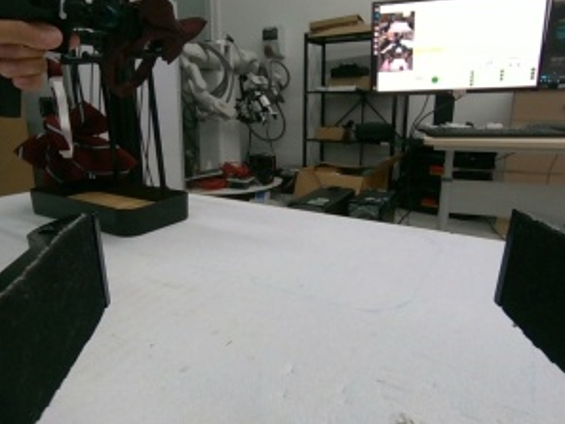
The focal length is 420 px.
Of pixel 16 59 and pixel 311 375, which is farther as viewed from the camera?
pixel 16 59

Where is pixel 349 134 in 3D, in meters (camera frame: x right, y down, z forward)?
(0.507, -0.600, 3.215)

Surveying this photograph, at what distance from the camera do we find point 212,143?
318.5cm

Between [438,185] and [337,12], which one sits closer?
[438,185]

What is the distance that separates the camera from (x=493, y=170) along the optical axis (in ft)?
8.200

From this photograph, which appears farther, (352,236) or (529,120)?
(529,120)

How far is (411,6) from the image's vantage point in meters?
1.613

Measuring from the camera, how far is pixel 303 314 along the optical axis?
27.2 cm

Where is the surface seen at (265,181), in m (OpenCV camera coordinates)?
(-0.140, -0.243, 3.306)

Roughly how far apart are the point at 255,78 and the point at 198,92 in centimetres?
58.1

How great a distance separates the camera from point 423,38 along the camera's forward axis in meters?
1.634

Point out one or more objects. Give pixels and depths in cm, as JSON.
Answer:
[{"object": "cloth", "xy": [164, 27], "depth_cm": 33.3}, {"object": "tray", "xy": [111, 212], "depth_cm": 41.3}]

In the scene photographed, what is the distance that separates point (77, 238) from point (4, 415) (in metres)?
0.034

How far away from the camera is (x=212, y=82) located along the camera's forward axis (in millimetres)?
3078

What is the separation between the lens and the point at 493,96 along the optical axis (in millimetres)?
2809

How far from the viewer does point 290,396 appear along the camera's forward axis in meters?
0.198

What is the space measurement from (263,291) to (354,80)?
3062 millimetres

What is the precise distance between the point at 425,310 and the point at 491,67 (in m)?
1.609
